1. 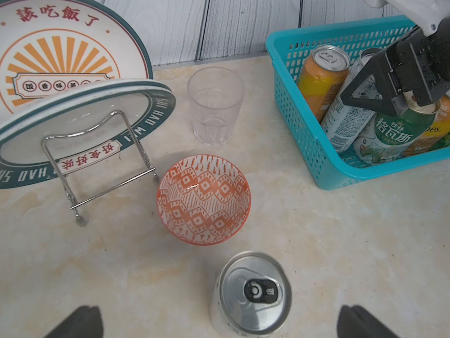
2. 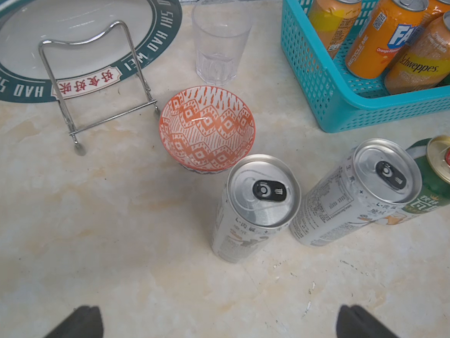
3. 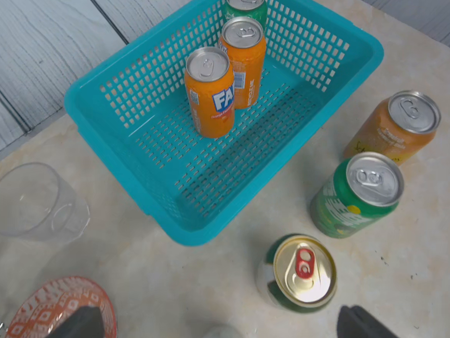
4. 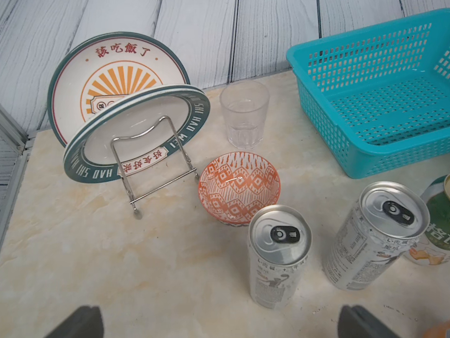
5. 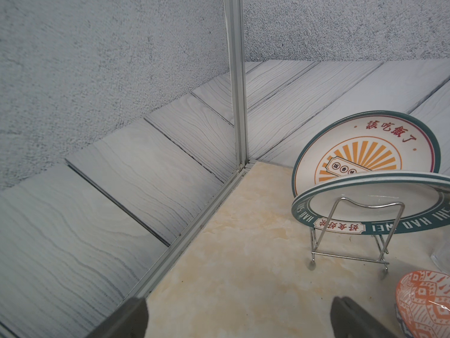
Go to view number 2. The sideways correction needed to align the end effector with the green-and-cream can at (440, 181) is 8.3 inches to the right.
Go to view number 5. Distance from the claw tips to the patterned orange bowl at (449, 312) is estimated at 13.5 inches.
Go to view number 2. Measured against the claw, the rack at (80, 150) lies left.
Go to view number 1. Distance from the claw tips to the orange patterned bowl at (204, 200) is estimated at 10.4 inches.
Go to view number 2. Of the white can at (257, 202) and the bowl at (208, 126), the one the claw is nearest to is the white can.
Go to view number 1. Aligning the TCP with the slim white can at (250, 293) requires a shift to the right.
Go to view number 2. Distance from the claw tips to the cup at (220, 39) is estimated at 12.0 inches.
